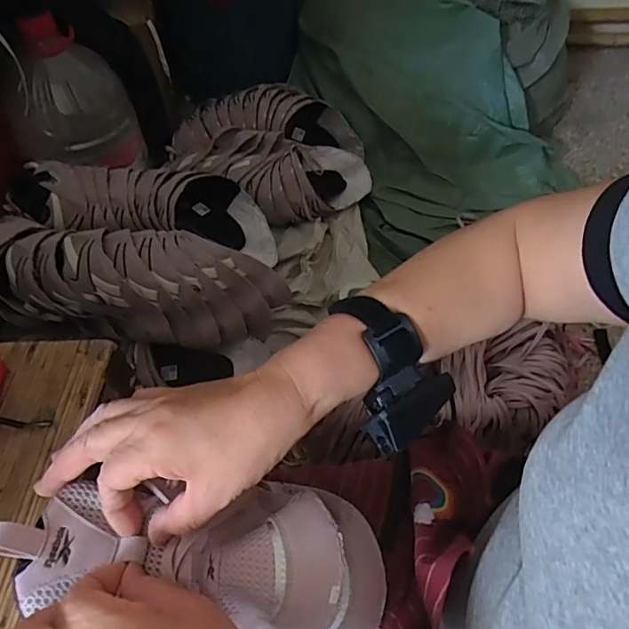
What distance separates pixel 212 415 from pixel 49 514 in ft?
0.413

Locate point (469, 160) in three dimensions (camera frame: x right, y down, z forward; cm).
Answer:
(35.8, -35.6, 118.4)

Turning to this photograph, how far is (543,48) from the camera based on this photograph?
3.737 ft

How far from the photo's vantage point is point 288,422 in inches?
11.46

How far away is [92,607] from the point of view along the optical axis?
248 mm

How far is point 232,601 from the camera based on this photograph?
0.996 feet

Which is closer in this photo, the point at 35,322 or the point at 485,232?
the point at 485,232

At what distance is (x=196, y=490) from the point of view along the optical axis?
0.292m

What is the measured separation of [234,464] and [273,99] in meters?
0.998

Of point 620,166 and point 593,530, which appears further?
point 620,166

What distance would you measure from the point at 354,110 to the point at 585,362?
0.752 metres

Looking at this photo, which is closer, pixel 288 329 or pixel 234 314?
pixel 234 314

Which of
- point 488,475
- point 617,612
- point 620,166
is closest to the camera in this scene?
point 617,612

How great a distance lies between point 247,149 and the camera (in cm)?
106.4

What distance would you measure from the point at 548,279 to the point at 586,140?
115.1 cm

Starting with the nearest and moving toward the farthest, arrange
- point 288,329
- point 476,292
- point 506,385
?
point 476,292 → point 506,385 → point 288,329

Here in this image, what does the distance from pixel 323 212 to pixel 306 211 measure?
3.7 cm

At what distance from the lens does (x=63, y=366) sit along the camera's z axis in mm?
423

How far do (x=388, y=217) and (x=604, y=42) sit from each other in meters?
0.927

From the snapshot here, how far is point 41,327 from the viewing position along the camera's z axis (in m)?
0.793

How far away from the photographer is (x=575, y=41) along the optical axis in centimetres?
139.7

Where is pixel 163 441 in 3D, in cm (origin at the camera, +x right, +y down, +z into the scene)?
(-8.2, 6.9, 27.8)

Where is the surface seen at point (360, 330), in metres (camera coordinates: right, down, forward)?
(0.029, 0.010, 0.323)
